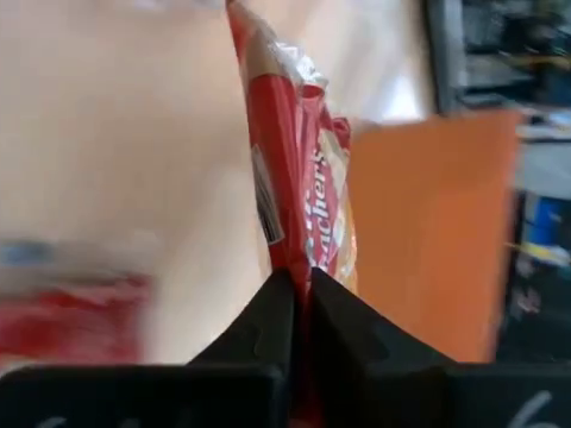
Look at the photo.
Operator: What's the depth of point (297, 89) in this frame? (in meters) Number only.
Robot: 0.109
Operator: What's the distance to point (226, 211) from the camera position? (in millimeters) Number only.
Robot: 211
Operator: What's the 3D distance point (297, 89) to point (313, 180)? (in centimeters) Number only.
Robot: 2.6
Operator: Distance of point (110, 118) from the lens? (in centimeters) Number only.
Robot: 14.5
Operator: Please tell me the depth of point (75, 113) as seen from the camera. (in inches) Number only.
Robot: 5.2
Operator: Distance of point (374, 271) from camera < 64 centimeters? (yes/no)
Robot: Yes
